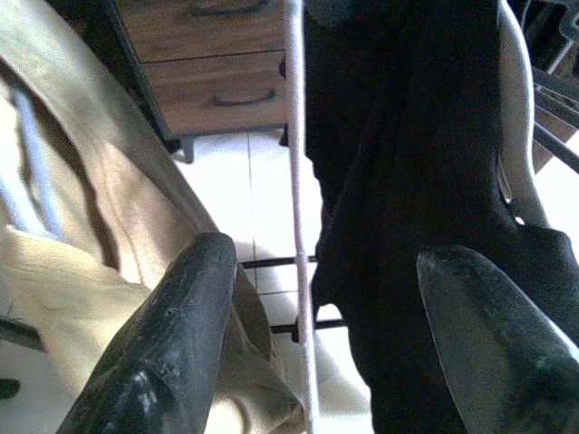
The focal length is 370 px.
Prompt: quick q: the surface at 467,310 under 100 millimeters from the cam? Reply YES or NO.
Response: YES.

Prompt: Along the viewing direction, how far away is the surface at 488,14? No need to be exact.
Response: 136 millimeters.

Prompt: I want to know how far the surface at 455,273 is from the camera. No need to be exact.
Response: 81 millimeters.

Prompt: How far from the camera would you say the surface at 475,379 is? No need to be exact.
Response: 69 millimeters.

